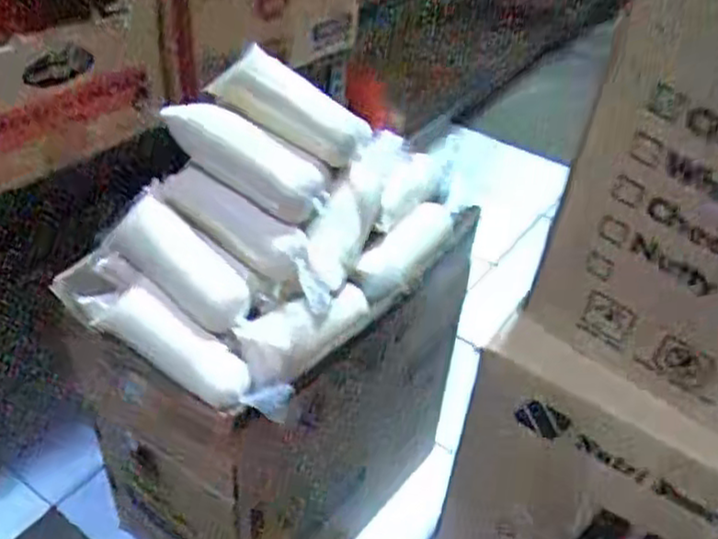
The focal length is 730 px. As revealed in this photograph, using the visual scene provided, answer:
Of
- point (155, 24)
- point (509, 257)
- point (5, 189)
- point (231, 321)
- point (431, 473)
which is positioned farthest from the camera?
point (509, 257)

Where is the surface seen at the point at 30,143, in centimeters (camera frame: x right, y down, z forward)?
(-27.3, -10.5, 60.5)

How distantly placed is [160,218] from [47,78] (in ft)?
0.459

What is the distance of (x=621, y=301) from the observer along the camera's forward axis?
61.9cm

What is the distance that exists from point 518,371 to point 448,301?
0.162 meters

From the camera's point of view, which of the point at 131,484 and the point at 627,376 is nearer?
the point at 627,376

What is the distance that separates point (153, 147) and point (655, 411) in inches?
18.91

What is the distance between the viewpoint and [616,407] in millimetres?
659

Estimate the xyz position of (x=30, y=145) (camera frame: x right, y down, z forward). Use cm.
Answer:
(-27.4, -10.3, 60.6)

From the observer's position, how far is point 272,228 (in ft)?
1.912

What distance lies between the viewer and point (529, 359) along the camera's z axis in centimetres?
68.7

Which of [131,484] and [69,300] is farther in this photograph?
[131,484]

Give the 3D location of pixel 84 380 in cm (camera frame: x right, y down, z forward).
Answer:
(-25.8, 10.4, 68.2)

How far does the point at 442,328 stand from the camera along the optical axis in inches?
34.21

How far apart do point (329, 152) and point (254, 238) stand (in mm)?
99

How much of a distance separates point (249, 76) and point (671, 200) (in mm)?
343

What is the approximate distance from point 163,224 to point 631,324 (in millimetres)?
401

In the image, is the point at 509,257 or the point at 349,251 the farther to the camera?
the point at 509,257

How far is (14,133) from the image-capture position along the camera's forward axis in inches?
23.78

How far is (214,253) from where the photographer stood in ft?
1.927

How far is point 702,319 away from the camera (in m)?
0.583

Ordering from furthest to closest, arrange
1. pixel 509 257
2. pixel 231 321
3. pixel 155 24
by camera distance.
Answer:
pixel 509 257
pixel 155 24
pixel 231 321

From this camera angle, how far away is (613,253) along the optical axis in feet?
1.968
